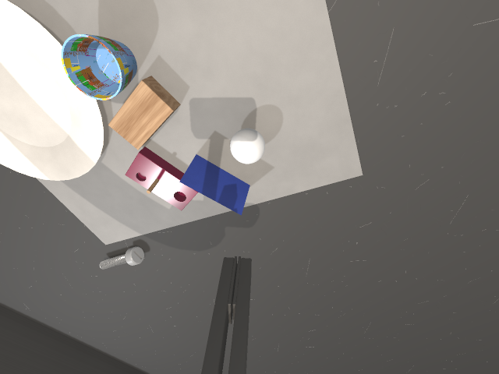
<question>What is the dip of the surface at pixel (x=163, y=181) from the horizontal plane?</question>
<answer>about 0°</answer>
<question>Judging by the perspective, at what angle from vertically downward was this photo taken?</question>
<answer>about 35°</answer>
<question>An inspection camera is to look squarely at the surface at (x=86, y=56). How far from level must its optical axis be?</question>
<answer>about 11°</answer>
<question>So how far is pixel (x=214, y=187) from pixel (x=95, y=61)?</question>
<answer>about 7 inches</answer>
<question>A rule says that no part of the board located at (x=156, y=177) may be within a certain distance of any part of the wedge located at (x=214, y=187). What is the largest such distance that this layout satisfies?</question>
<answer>about 1 inch</answer>
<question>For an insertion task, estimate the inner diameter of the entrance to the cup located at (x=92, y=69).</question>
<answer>about 2 inches</answer>
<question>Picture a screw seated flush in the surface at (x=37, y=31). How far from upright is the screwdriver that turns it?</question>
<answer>about 10°</answer>
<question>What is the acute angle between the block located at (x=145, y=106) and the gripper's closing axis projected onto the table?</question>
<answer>about 43°</answer>
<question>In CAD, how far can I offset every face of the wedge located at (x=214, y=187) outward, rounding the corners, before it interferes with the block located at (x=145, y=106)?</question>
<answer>about 2 inches</answer>
